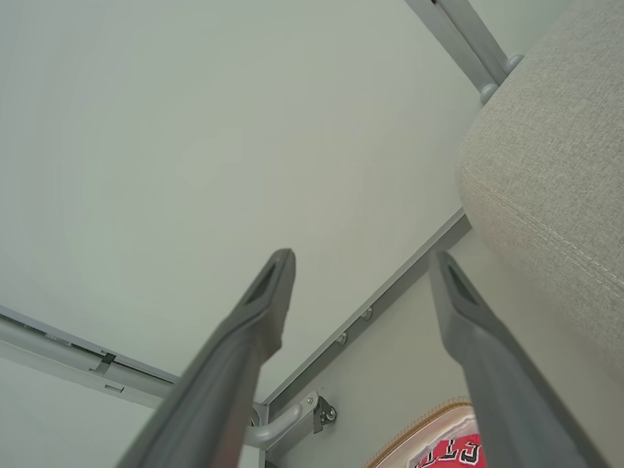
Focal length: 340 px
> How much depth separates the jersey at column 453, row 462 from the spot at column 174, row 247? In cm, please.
around 35.1 centimeters
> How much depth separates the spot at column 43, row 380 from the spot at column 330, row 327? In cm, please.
around 18.0 centimeters
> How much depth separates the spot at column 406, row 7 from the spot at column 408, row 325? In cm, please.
around 22.2 centimeters
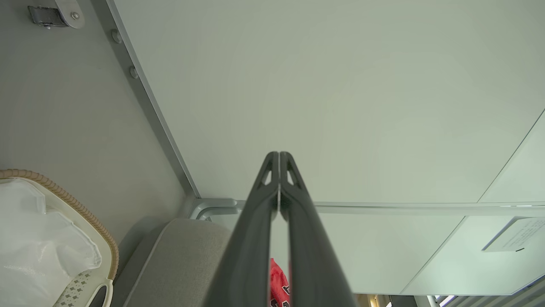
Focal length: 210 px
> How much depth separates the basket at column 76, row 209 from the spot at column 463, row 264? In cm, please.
around 78.5 centimeters
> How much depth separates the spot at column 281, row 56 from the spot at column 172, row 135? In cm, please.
around 17.8 centimeters
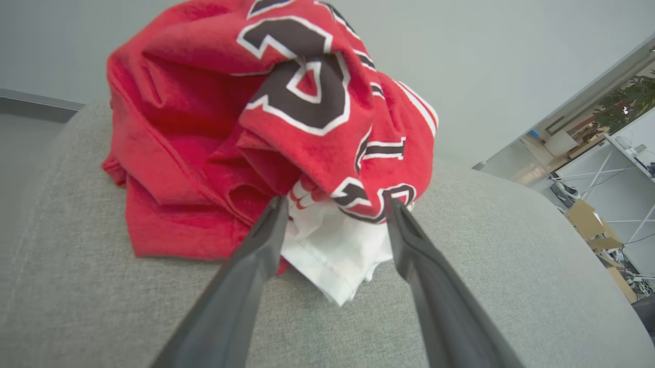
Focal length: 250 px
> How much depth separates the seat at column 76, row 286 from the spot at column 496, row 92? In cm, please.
around 59.9 centimeters
